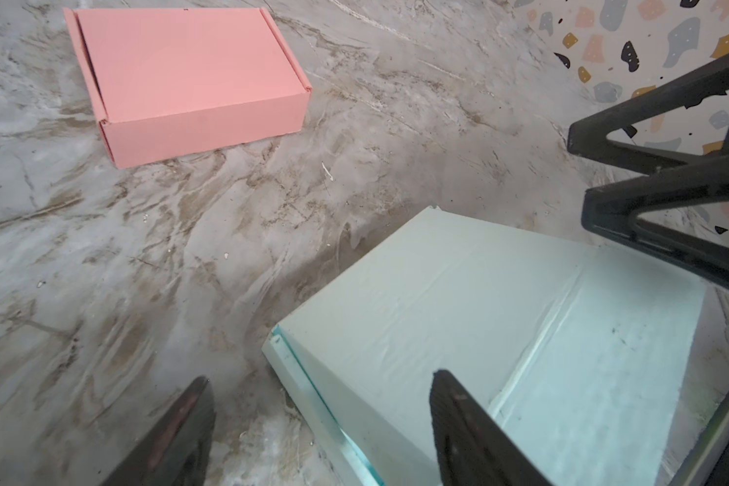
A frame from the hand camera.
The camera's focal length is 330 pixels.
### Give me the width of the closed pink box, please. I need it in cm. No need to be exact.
roughly 15 centimetres

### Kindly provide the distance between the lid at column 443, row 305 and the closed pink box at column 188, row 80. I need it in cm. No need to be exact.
roughly 21 centimetres

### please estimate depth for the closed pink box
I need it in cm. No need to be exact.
roughly 24 centimetres

